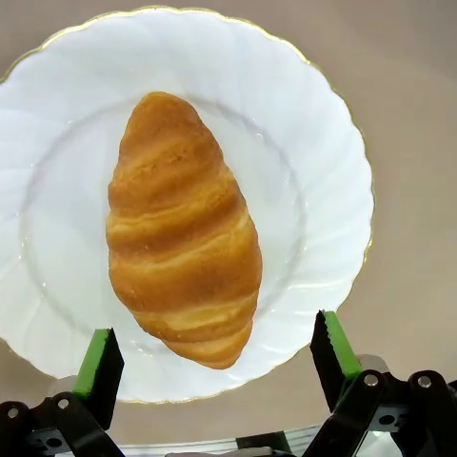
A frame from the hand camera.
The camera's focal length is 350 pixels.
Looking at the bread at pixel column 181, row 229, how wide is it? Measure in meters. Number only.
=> 0.065
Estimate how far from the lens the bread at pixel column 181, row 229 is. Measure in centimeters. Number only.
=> 13.3
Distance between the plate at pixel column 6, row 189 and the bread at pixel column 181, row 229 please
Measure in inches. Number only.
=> 3.4
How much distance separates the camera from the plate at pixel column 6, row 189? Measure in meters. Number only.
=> 0.146
